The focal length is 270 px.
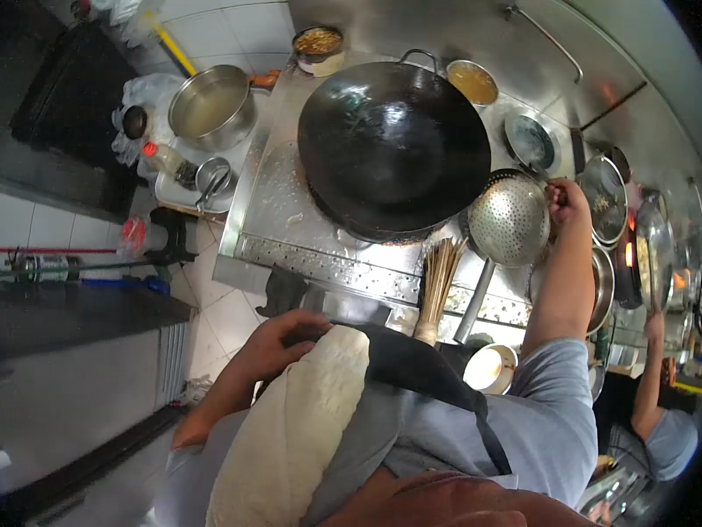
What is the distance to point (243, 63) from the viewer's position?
85.1cm

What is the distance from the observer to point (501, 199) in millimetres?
628

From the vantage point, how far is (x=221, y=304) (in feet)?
4.542

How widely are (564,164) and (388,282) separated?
0.784 metres

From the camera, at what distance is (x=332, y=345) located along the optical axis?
0.868 feet

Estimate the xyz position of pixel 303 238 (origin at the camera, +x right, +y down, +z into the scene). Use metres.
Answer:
(-0.125, -0.067, 0.707)

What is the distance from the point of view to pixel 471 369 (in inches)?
24.06

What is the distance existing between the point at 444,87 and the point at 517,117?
0.344 metres

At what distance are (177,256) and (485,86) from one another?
5.327 feet

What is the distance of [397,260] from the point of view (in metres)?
0.711

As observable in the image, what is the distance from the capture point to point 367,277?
2.284ft

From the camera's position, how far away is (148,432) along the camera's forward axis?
862 millimetres

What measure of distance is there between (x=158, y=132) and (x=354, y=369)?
1.200 m

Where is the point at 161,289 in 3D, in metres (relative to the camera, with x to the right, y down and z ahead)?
(-1.008, 0.151, 1.180)

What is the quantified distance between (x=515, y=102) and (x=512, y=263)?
0.587 metres

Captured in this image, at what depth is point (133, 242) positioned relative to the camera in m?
0.931

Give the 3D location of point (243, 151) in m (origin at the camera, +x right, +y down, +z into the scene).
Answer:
(-0.346, -0.362, 0.771)
